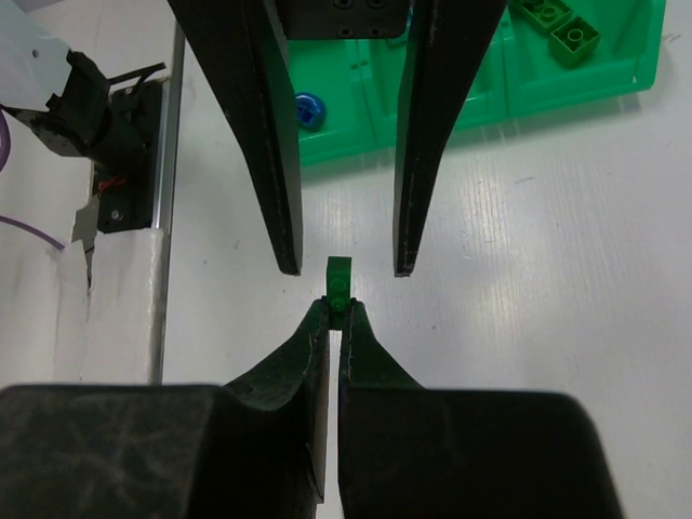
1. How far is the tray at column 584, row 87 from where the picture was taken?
36.3 cm.
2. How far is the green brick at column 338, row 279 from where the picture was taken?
13.2 cm.
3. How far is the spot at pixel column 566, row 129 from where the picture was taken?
39.6 cm.
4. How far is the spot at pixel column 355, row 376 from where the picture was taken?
8.1 cm.
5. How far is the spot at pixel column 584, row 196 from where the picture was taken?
37.6 cm.
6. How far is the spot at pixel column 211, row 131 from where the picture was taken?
50.9 cm.
